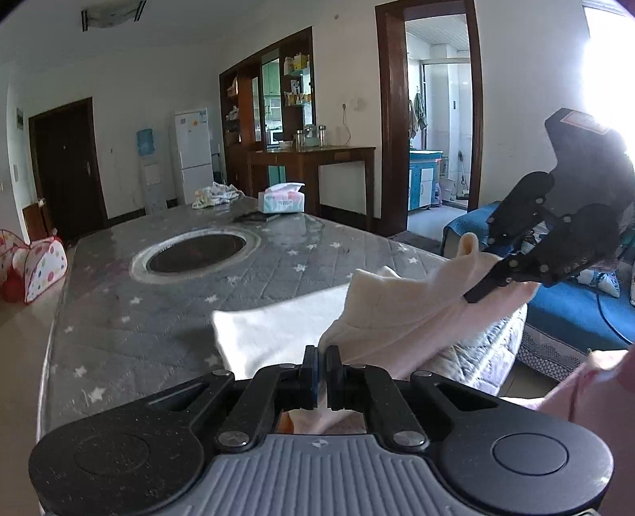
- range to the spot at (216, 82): 4.0 m
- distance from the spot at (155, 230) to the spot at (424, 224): 2.6 m
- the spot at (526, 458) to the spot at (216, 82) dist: 5.1 m
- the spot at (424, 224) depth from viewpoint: 2.9 m
